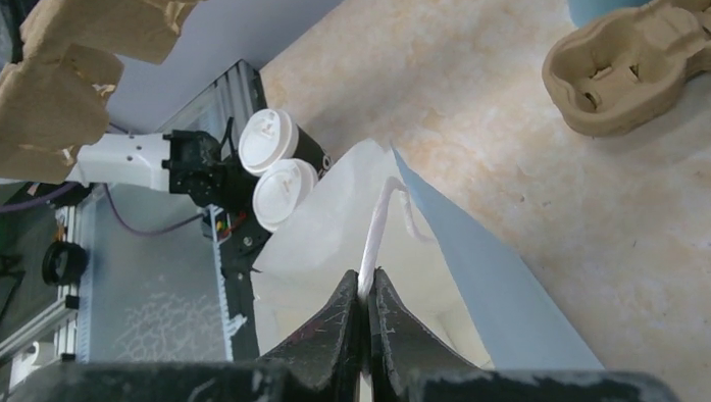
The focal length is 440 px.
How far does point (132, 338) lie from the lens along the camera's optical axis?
0.76m

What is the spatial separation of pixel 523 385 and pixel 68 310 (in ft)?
3.47

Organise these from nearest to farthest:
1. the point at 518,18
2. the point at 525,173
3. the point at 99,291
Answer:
the point at 525,173, the point at 518,18, the point at 99,291

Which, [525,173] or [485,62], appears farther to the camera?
[485,62]

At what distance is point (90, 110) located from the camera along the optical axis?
0.22 meters

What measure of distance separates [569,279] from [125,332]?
0.73 metres

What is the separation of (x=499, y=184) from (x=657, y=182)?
0.15 m

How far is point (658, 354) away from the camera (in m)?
0.35

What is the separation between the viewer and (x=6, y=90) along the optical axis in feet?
0.64

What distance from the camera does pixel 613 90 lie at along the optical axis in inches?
16.61

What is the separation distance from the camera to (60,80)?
206 mm

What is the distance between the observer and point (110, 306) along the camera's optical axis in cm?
83.5

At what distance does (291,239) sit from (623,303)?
311 mm

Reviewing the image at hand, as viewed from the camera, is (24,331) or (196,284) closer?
(196,284)

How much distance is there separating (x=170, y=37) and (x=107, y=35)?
23 mm

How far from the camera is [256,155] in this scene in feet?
1.85

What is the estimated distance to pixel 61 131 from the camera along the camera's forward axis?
22.0 cm

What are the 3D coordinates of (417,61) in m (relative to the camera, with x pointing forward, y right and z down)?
(0.623, 0.088, -0.195)

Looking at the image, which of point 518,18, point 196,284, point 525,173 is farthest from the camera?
point 196,284

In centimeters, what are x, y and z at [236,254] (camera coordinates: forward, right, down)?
(68.5, -18.2, 8.3)

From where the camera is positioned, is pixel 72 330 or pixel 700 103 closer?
pixel 700 103

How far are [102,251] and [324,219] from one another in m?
0.83

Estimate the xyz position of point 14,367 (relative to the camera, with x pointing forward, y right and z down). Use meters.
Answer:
(0.940, -0.713, 0.350)
